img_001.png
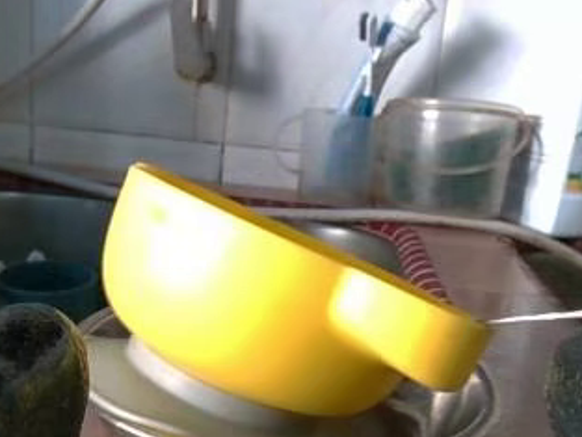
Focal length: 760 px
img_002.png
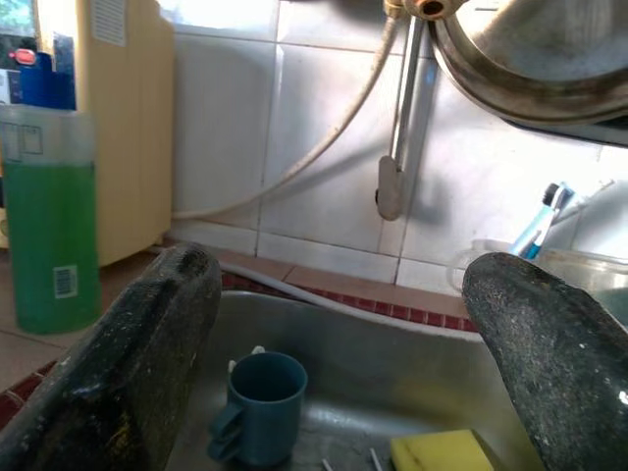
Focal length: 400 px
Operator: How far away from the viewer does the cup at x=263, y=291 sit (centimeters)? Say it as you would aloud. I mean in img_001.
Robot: Twenty centimetres.
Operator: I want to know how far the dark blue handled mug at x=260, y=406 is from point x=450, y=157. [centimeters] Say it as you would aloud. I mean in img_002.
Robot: Thirty-five centimetres.
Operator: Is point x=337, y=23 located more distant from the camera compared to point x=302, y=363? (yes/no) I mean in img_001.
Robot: Yes.
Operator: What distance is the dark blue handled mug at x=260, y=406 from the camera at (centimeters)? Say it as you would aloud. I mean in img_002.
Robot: Thirty-seven centimetres.
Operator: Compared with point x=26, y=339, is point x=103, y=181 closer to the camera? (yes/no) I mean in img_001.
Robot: No.
